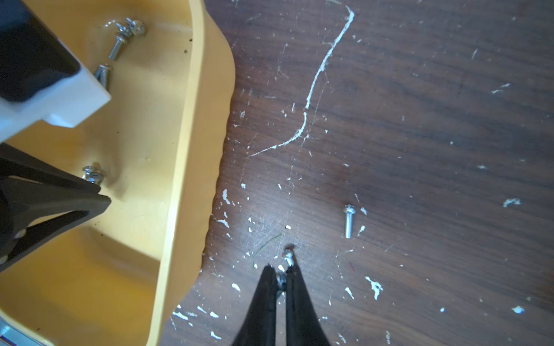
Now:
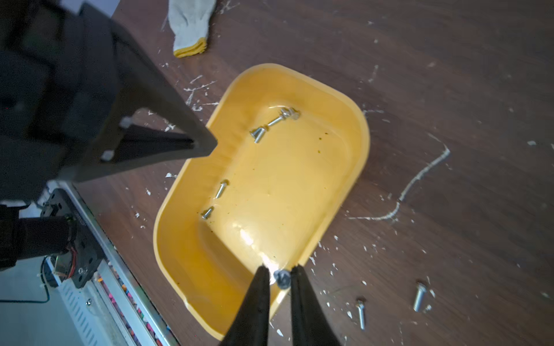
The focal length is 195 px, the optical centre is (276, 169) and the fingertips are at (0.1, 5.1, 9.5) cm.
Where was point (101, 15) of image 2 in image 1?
out of view
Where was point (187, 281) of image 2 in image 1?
[59, 317]
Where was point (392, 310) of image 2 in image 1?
[325, 245]
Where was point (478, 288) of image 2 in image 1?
[411, 186]
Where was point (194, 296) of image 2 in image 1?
[69, 333]
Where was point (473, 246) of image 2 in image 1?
[399, 138]
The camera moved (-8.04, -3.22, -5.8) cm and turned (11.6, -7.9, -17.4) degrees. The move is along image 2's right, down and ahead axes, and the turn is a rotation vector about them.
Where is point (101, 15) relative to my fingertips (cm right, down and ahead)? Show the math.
Same point in image 1: out of view, so can't triangulate
Depth by eye ≈ 9.0 cm
Right of the camera ≈ -8.2 cm
Down from the camera ≈ -6.7 cm
Offset = (right, down, depth) - fingertips = (-8.2, -6.7, 9.0) - (0.1, 5.1, 9.5) = (-8.3, -11.8, -0.5) cm
Is that point where the fingertips would close? no
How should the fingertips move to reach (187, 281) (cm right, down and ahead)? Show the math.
Same point in image 1: (59, 317)
Lens distortion: small
Corrected for the turn = (59, 317) rotated by (-11.6, 7.9, 17.4) degrees = (50, 286)
Shift in x = 50 - 187 = -137 px
Pixels from centre = 50 - 276 = -226 px
Depth = (focal length × move right - pixels from centre × move ahead) / shift = (195 × (-8.04) - (-226) × (-5.8)) / (-137) = (-1567.8 - 1310.8) / (-137) = -2878.6 / (-137) = 21.0 cm
Right of the camera ≈ -9.7 cm
Down from the camera ≈ 11.3 cm
Offset = (right, down, depth) - fingertips = (-9.7, 11.3, 21.0) - (0.1, 5.1, 9.5) = (-9.8, 6.2, 11.5) cm
Is that point where the fingertips would close? no
